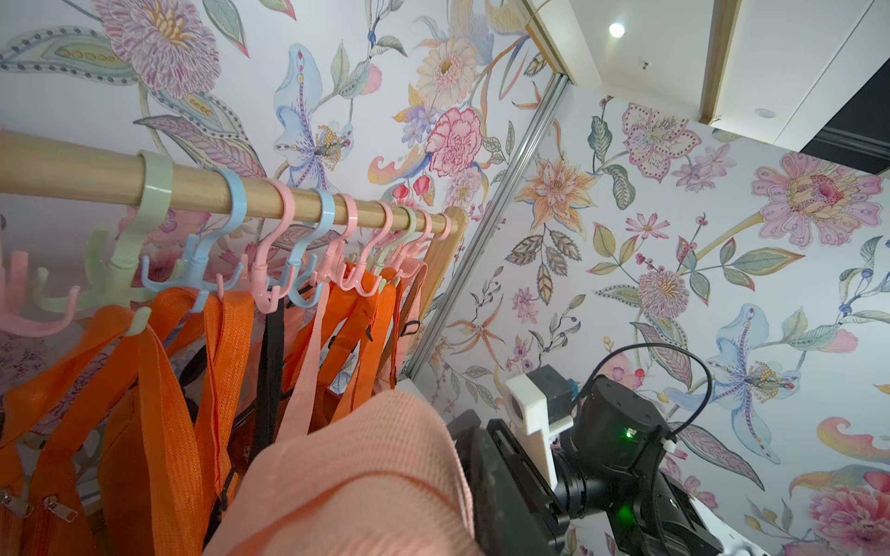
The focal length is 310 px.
fingers to the wooden rack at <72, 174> forward along the tool axis (centimetres) = 10.4
the blue hook at <190, 269> offset from gripper (L/R) (centimetres) = left 20.3
the wooden rack vertical offset from gripper line, gripper frame (centimetres) = up 5.7
the wooden rack L/R of the fingertips = left
the blue hook at <190, 269> depth (centimetres) = 25.3
